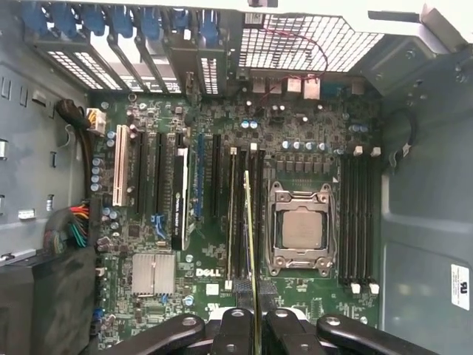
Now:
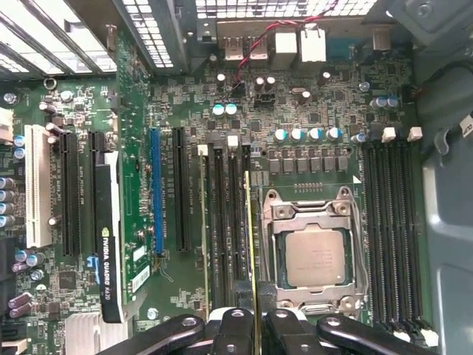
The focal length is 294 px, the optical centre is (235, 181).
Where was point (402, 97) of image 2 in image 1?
[371, 125]
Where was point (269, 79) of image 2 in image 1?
[281, 107]
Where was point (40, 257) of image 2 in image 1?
[117, 213]
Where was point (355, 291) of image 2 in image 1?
[328, 255]
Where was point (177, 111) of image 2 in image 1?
[216, 122]
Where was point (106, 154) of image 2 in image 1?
[178, 149]
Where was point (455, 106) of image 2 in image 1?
[401, 136]
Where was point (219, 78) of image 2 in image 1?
[248, 103]
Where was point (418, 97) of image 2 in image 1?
[383, 127]
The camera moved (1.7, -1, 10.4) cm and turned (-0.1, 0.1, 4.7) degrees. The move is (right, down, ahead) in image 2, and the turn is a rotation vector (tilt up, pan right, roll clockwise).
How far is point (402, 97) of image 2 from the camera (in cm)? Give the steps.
In image 1: (371, 125)
Lens distortion: small
Corrected for the turn = (371, 125) rotated by (0.1, -0.1, -4.7) degrees = (365, 114)
Parallax in x = 365 − 402 = -37 px
Pixels from centre = 365 − 235 = 130 px
Depth = (focal length × move right − pixels from centre × move ahead) ÷ parallax = (294 × 1.7 − 130 × 10.4) ÷ (-37) = (499.8 − 1352) ÷ (-37) = -852.2 ÷ (-37) = 23.0 cm
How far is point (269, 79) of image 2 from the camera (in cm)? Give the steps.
In image 1: (281, 107)
Lens distortion: small
Corrected for the turn = (281, 107) rotated by (0.1, -0.1, -4.7) degrees = (274, 103)
Parallax in y = 103 − 79 = 24 px
Pixels from centre = 103 − 181 = -78 px
Depth = (focal length × move down − pixels from centre × move ahead) ÷ parallax = (294 × (-1) − (-78) × 10.4) ÷ 24 = (-294 − (-811.2)) ÷ 24 = 517.2 ÷ 24 = 21.6 cm
